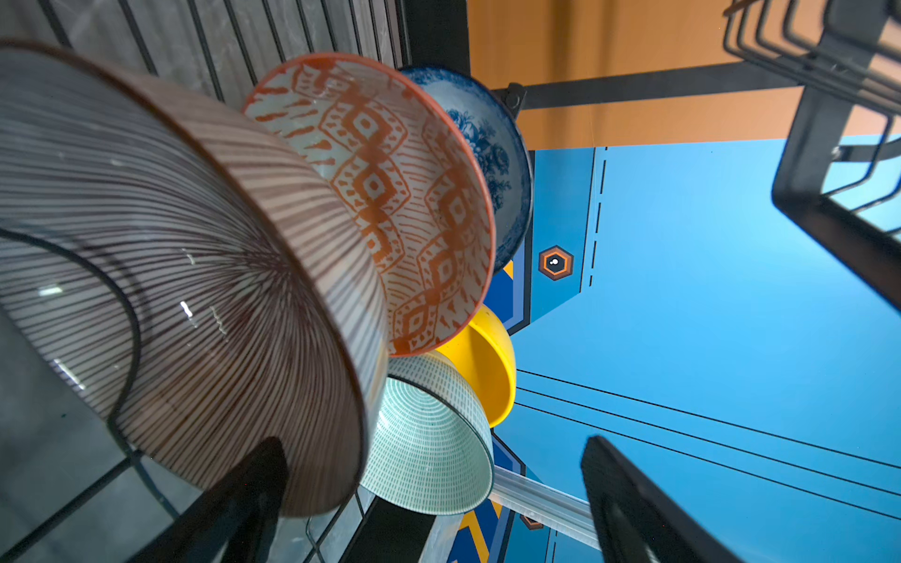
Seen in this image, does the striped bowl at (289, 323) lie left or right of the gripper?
Left.
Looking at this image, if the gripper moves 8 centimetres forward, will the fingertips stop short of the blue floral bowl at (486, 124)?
Yes.
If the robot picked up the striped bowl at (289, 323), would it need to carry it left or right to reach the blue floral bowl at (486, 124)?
Right.
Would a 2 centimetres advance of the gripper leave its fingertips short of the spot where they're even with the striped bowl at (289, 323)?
Yes.
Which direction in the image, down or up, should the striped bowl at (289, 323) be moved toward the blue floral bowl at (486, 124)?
Up.
